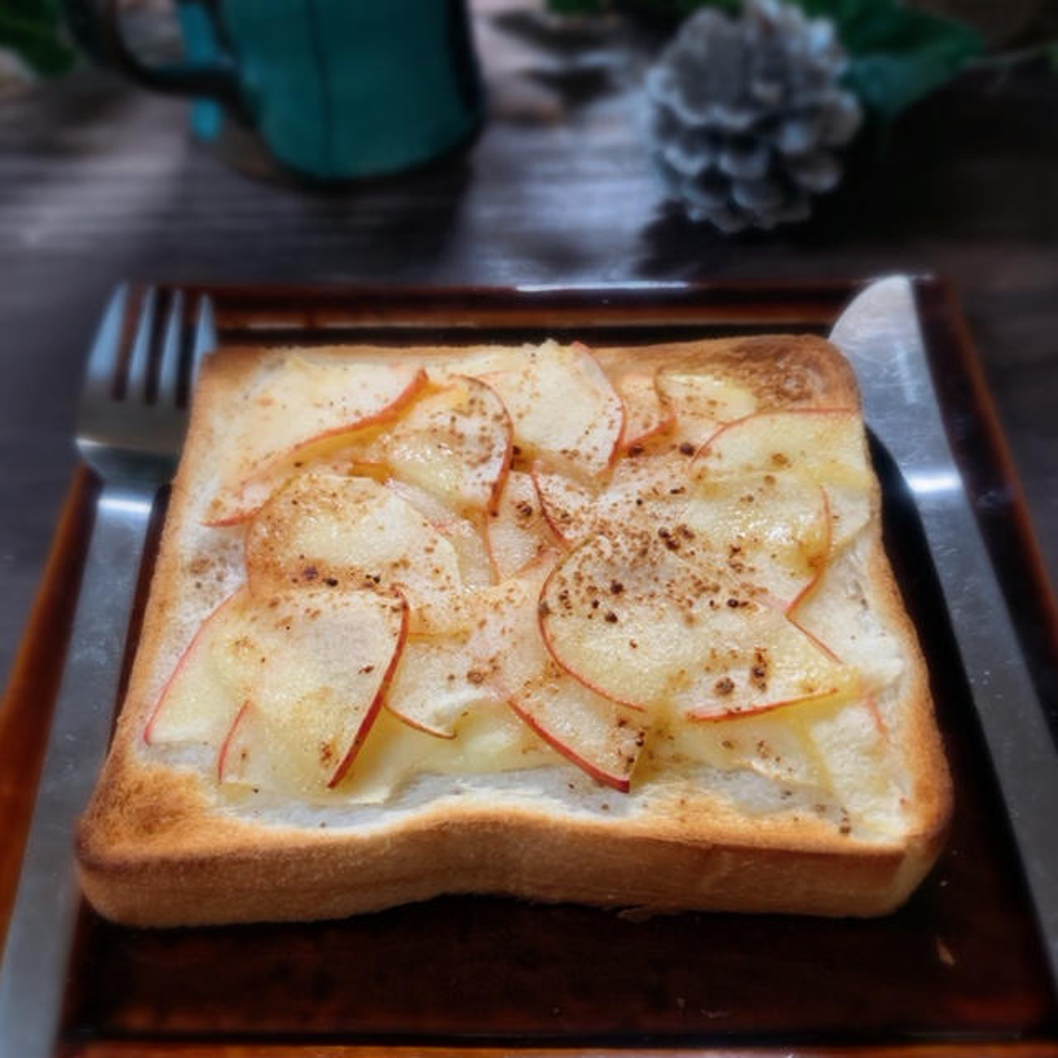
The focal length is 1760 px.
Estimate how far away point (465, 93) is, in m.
0.41
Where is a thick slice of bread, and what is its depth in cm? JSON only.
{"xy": [508, 781], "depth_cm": 26.9}
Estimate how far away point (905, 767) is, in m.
0.27
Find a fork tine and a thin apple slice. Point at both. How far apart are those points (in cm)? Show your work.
Fork tine: pixel (106, 347), depth ~ 33.9 cm
Thin apple slice: pixel (675, 630), depth ~ 26.9 cm
Gap in the image plane ~ 11.5 cm
Depth gap = 33.9 - 26.9 = 7.0 cm
Straight-line distance = sqrt(gap in the image plane**2 + depth gap**2) = sqrt(11.5**2 + 7.0**2) = 13.5 cm
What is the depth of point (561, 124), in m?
0.43
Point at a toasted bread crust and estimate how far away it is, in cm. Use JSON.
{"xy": [500, 832], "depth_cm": 26.3}
